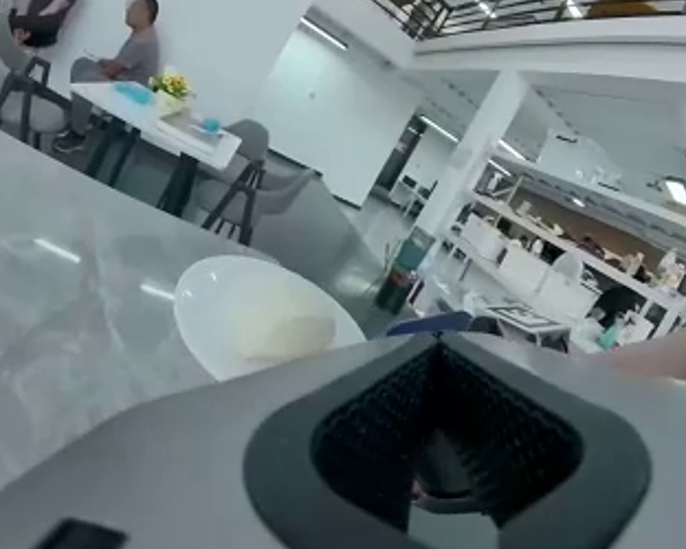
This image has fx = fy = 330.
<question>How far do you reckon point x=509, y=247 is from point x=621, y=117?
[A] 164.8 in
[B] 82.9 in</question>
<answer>B</answer>
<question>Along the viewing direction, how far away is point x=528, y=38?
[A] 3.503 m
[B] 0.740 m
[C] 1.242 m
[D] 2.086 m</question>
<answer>D</answer>
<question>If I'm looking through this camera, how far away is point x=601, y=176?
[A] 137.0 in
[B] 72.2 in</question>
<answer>B</answer>
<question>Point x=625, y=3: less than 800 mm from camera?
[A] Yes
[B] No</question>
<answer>B</answer>
